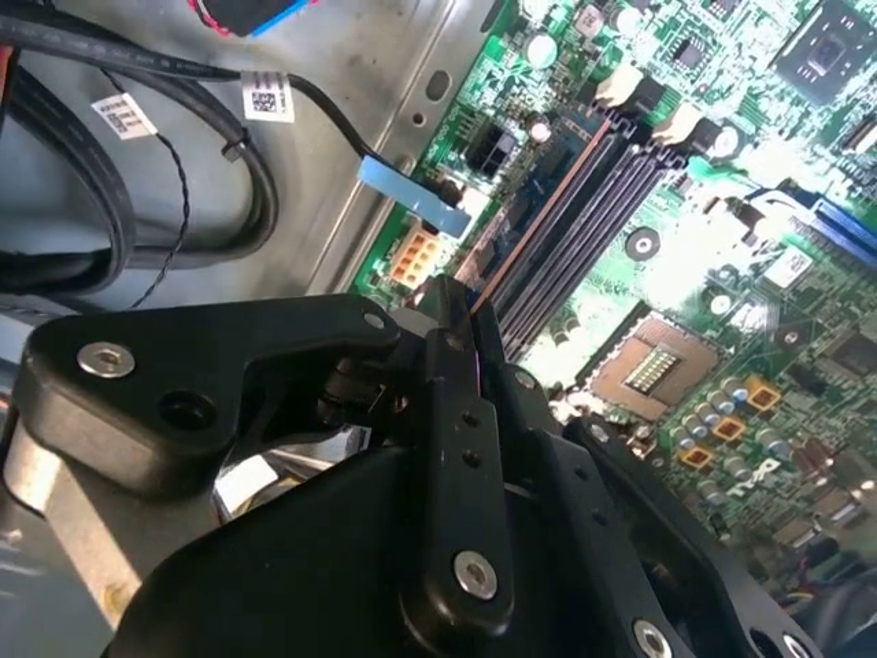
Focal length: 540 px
the white label near column 266, row 89 distance to camera: 149 mm
the white label near column 266, row 89 grasp width: 13 mm
